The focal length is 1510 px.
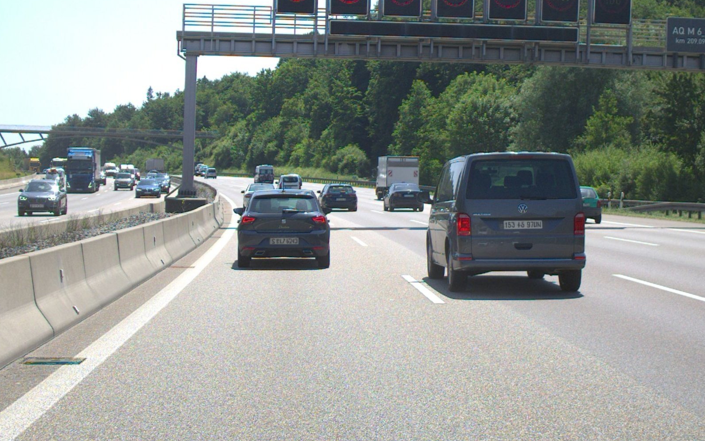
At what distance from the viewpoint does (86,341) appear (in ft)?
48.3

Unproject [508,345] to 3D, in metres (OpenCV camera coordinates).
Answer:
(1.48, 1.18, 14.44)

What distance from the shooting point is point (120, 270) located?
20502 millimetres

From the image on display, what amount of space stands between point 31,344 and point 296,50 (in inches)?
1647

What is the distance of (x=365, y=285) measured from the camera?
896 inches

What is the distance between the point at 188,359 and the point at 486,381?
2.89 meters

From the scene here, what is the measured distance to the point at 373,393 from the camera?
11111mm

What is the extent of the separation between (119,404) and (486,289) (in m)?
10.1

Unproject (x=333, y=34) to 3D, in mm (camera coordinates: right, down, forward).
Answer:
(-684, -6668, 54523)

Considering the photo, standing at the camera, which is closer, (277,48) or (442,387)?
(442,387)

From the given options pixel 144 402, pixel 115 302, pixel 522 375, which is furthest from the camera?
pixel 115 302

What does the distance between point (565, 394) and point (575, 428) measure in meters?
1.49

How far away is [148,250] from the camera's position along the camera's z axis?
23743mm

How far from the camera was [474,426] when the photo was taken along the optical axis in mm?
9618

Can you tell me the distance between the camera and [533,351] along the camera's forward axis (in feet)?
45.7

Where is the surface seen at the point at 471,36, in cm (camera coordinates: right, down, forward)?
(443, -681, 5634)

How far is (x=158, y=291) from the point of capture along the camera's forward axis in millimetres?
21242

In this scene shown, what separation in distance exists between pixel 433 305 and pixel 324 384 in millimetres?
7482

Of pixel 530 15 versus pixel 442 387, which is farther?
pixel 530 15

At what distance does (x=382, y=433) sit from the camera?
9320mm

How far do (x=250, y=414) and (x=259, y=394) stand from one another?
0.94 meters

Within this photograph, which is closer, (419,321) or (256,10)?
(419,321)

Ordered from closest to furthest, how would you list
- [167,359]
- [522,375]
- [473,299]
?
[522,375]
[167,359]
[473,299]
